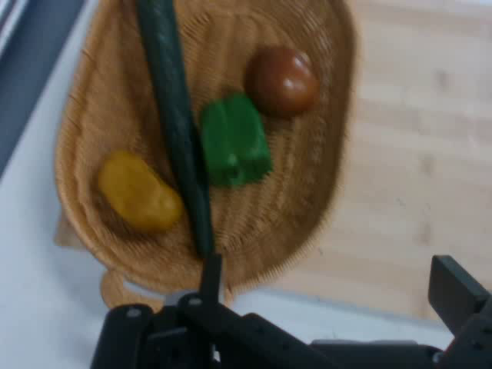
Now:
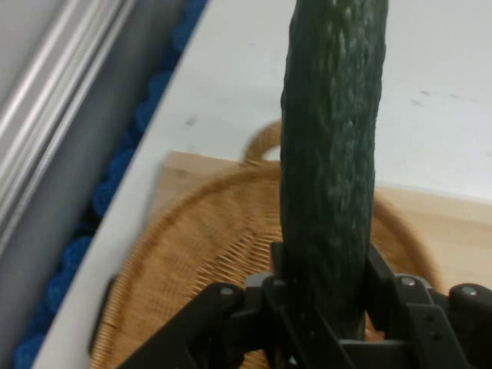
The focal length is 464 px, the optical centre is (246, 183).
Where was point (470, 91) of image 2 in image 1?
out of view
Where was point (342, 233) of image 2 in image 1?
moved
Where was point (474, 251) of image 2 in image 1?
[390, 22]
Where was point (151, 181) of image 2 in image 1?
out of view
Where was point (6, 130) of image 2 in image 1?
out of view
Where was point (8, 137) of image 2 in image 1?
out of view
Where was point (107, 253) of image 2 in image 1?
[78, 41]
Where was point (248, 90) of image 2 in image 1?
out of view
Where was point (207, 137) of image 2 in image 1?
out of view
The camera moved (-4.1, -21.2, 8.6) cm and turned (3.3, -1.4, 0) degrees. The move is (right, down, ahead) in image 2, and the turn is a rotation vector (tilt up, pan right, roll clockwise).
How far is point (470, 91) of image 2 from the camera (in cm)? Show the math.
Match in image 1: out of view, so can't triangulate
Depth by eye ≈ 50.4 cm
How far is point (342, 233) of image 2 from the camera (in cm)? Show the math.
Match in image 1: it moved, so can't triangulate
Depth by eye ≈ 14.6 cm
